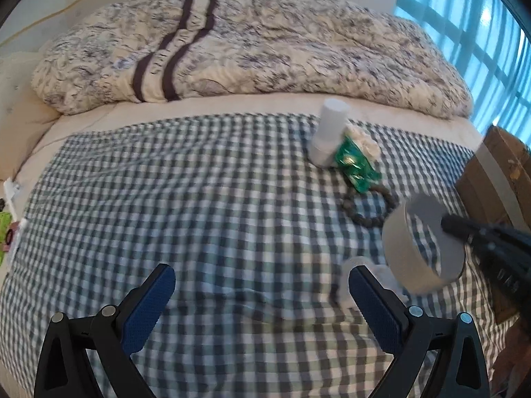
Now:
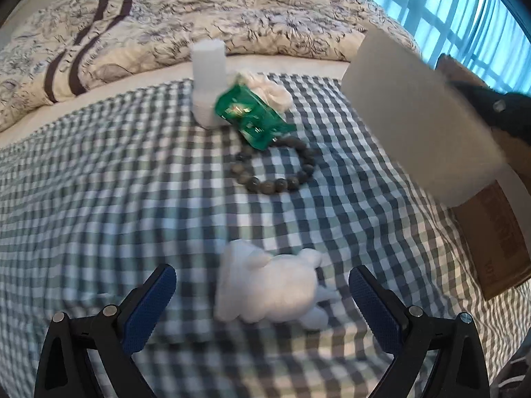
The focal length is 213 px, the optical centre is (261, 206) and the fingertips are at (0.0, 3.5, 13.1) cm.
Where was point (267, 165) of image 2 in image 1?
[364, 204]
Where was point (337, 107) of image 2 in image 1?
[409, 160]
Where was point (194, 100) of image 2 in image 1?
[315, 144]
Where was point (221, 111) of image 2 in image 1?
[338, 159]
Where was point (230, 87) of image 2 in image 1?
[341, 137]
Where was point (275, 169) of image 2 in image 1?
[370, 209]
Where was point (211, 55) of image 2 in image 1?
[337, 114]
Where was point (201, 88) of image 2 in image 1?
[323, 136]
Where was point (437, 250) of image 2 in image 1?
[466, 279]
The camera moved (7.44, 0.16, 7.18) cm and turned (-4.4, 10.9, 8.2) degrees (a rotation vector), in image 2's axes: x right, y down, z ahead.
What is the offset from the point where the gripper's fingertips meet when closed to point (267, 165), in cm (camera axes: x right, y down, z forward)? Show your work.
Match in image 1: (364, 204)
Lens distortion: too large to triangulate
Depth ≈ 19.5 cm
Right of the camera = (x - centre x) * depth / focal length = (267 - 261) * 19.5 / 213 = 0.5 cm
Down from the camera = (y - centre y) * depth / focal length = (165 - 206) * 19.5 / 213 = -3.8 cm
From the fingertips = (right, down, depth) - fingertips = (0.5, -3.8, 19.5) - (0.0, 3.5, 13.1) = (0.5, -7.3, 6.4) cm
If I closed now, would that point be between the fingertips? no
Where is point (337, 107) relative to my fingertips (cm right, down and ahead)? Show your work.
Match in image 1: (409, 160)
Lens distortion: too large to triangulate
Depth ≈ 25.4 cm
Right of the camera ≈ 10.5 cm
Down from the camera ≈ -13.5 cm
From the fingertips = (right, down, depth) - fingertips = (10.5, -13.5, 25.4) - (0.0, 3.5, 13.1) = (10.5, -17.0, 12.3) cm
If I closed now, would that point be between the fingertips? no
